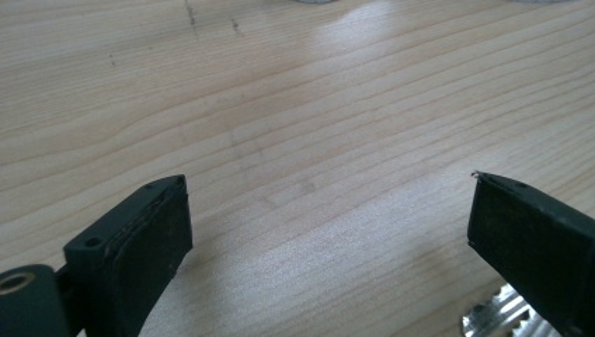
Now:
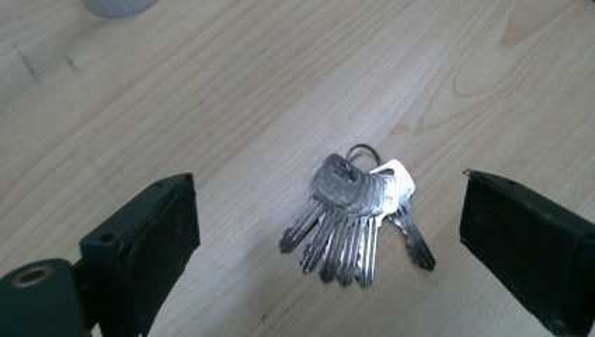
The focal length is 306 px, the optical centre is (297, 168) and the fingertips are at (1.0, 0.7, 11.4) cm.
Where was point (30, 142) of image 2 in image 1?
[165, 86]
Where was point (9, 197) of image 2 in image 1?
[120, 136]
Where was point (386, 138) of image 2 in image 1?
out of view
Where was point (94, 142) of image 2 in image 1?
[238, 109]
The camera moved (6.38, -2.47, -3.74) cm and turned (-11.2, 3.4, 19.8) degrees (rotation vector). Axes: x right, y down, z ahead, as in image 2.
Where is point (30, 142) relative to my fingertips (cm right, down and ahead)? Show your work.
Match in image 1: (165, 86)
Lens distortion: small
Corrected for the turn = (165, 86) rotated by (11.2, -3.4, -19.8) degrees = (101, 74)
Shift in x = 101 - 30 = 71 px
Pixels from centre = 101 - 297 = -196 px
Depth = (focal length * move right - pixels from centre * move ahead) / shift = (306 * 6.38 - (-196) * (-3.74)) / 71 = (1952.28 - 733.04) / 71 = 1219.24 / 71 = 17.2 cm
Right of the camera: about -15.2 cm
Down from the camera: about -1.5 cm
Offset = (right, down, depth) - fingertips = (-15.2, -1.5, 17.2) - (1.0, 0.7, 11.4) = (-16.2, -2.2, 5.8) cm
Between the fingers? no
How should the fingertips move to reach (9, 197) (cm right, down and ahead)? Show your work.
Match in image 1: (120, 136)
Lens distortion: small
Corrected for the turn = (120, 136) rotated by (11.2, -3.4, -19.8) degrees = (80, 142)
Shift in x = 80 - 9 = 71 px
Pixels from centre = 80 - 297 = -217 px
Depth = (focal length * move right - pixels from centre * move ahead) / shift = (306 * 6.38 - (-217) * (-3.74)) / 71 = (1952.28 - 811.58) / 71 = 1140.7 / 71 = 16.1 cm
Right of the camera: about -15.4 cm
Down from the camera: about 1.5 cm
Offset = (right, down, depth) - fingertips = (-15.4, 1.5, 16.1) - (1.0, 0.7, 11.4) = (-16.4, 0.8, 4.7) cm
Between the fingers? no
